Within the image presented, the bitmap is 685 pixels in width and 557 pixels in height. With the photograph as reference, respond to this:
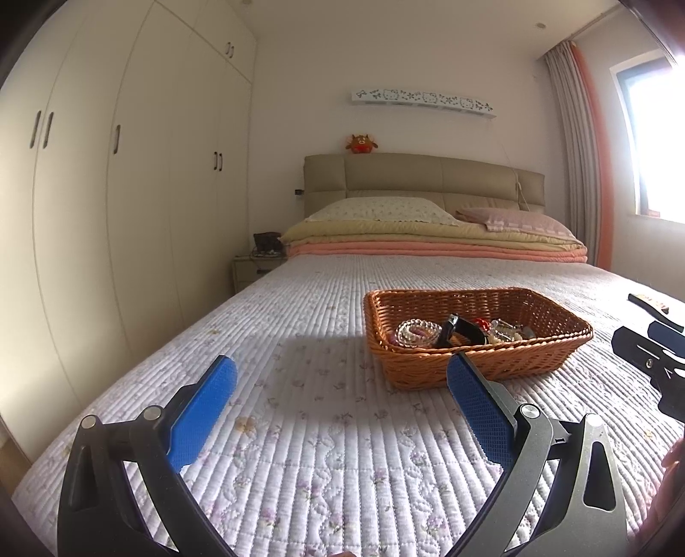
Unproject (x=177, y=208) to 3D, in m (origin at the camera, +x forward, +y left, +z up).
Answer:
(1.109, 0.836, 0.382)

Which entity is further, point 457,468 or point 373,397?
point 373,397

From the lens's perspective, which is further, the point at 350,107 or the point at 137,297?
the point at 350,107

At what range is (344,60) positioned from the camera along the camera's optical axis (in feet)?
5.071

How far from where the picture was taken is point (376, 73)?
1.558 meters

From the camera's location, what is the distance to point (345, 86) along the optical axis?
5.295 ft

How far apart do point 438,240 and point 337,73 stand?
159.2cm

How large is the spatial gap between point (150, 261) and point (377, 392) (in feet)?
3.772

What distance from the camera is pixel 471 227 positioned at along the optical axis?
1.129 m

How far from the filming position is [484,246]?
1.125 meters

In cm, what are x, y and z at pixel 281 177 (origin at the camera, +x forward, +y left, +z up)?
(184.7, 46.2, 80.9)

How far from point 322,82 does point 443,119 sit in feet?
3.195

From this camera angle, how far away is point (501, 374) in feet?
0.764

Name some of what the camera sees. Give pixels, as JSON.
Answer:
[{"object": "clear bead bracelet", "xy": [418, 332]}, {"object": "black band", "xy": [460, 330]}]

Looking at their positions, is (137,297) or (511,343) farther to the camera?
(137,297)

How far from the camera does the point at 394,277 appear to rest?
740mm

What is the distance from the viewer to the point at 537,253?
1094mm

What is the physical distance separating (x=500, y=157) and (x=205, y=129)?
2087 millimetres
